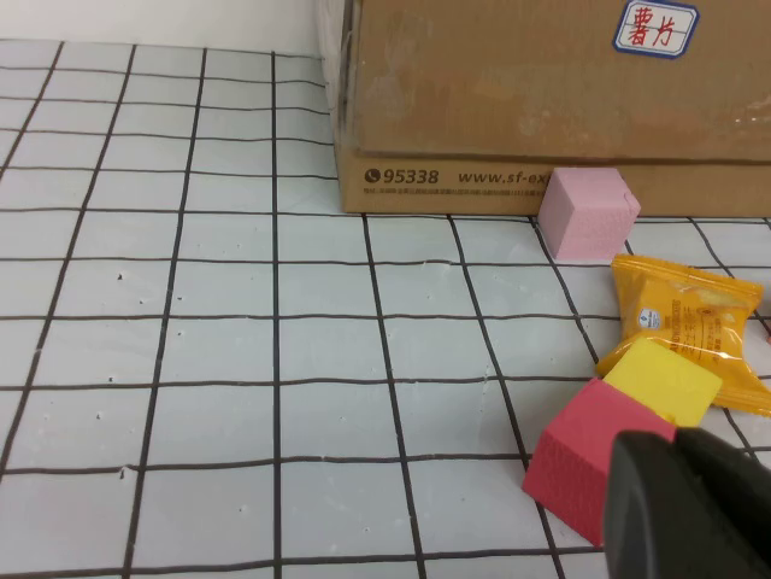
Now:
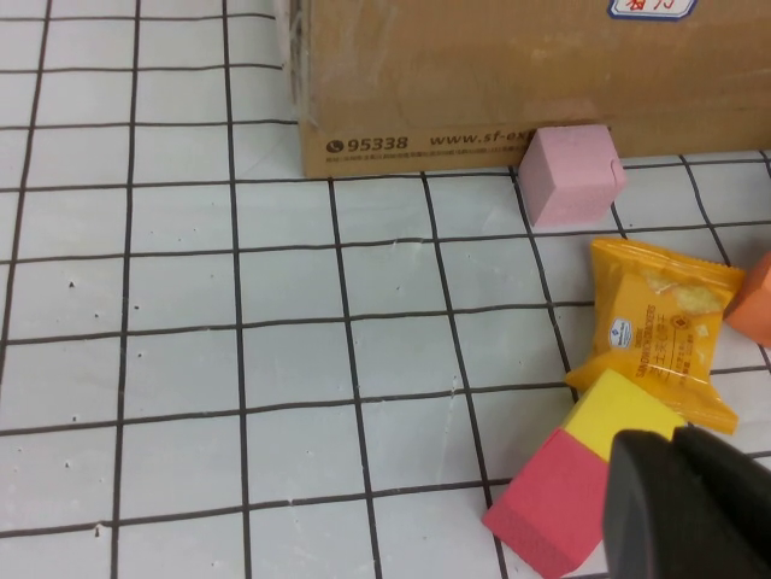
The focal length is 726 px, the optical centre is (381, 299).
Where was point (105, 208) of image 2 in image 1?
[157, 225]
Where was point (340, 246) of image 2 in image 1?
[373, 264]
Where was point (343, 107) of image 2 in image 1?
[381, 132]
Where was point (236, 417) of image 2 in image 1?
[270, 388]
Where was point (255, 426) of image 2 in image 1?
[289, 395]
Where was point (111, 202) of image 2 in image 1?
[163, 221]
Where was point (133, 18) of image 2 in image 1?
[194, 106]
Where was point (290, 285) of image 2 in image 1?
[326, 289]
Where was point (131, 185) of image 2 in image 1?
[183, 211]
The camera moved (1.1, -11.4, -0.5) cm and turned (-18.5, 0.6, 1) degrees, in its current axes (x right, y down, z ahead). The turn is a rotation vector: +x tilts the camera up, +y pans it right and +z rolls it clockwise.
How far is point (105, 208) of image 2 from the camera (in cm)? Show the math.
In image 1: (157, 225)
Lens distortion: small
With the camera's turn undone = (157, 225) rotated by (18.5, -0.6, -1) degrees = (124, -25)
Parallax in y = -25 − 208 = -233 px
Pixels from centre = -25 − 299 = -324 px
Depth = (focal length × move down − pixels from centre × move ahead) / parallax = (726 × (-11.4) − (-324) × (-0.5)) / (-233) = (-8276.4 − 162) / (-233) = -8438.4 / (-233) = 36.2 cm
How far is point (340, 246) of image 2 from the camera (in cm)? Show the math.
In image 1: (373, 264)
Lens distortion: small
With the camera's turn undone = (373, 264) rotated by (18.5, -0.6, -1) degrees = (362, 17)
Parallax in y = 17 − 246 = -229 px
Pixels from centre = 17 − 299 = -282 px
Depth = (focal length × move down − pixels from centre × move ahead) / parallax = (726 × (-11.4) − (-282) × (-0.5)) / (-229) = (-8276.4 − 141) / (-229) = -8417.4 / (-229) = 36.8 cm
